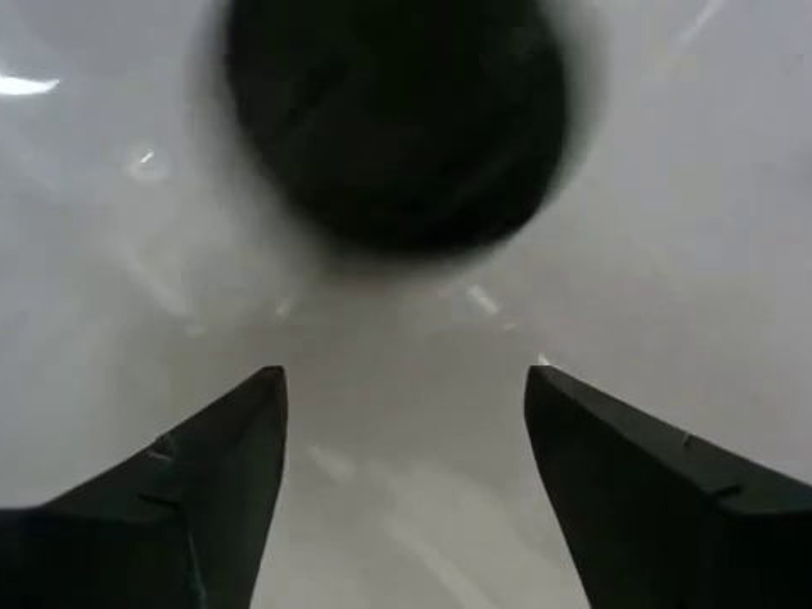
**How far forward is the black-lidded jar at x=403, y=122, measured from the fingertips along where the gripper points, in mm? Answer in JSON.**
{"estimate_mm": 76}

